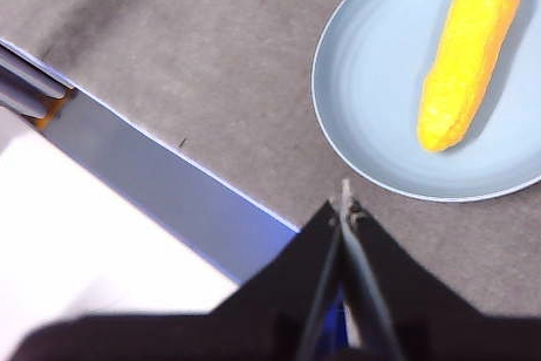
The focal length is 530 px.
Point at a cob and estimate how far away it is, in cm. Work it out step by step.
Pixel: (468, 59)
Edges: (437, 48), (494, 70)
Size in pixels = √((494 - 437)² + (70 - 48)²) = 61 px
Actual size ≈ 3.8 cm
Distance from the camera = focal length × actual size / size in pixels = 530 × 3.8 / 61 = 33.0 cm
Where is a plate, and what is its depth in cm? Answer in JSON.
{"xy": [363, 82], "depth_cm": 37.7}
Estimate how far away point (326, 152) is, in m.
0.368
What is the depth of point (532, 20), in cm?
35.6
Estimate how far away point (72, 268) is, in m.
0.399
